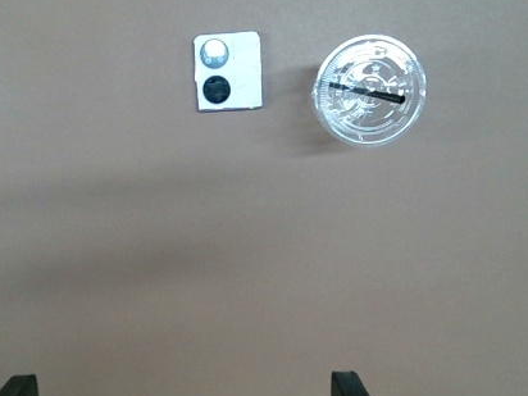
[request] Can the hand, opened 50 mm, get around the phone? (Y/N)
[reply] N.
